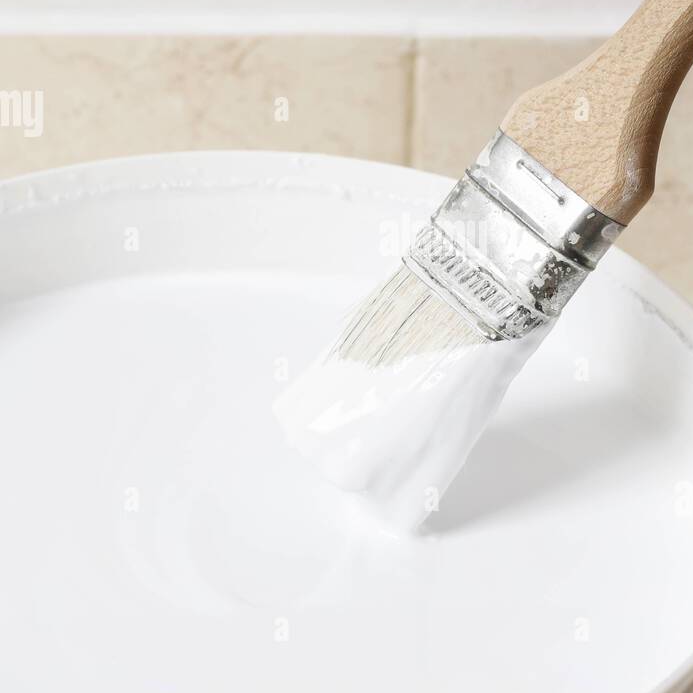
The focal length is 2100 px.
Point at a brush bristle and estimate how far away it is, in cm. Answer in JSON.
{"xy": [403, 325], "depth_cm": 49.7}
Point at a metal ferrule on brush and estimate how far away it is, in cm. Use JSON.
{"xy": [510, 244], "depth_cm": 48.2}
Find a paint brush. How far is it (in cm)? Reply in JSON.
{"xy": [526, 229], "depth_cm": 48.2}
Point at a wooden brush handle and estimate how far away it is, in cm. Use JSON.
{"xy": [658, 52], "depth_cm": 48.1}
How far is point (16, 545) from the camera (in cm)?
48.3
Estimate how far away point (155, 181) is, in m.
0.579
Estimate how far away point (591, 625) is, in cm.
47.9
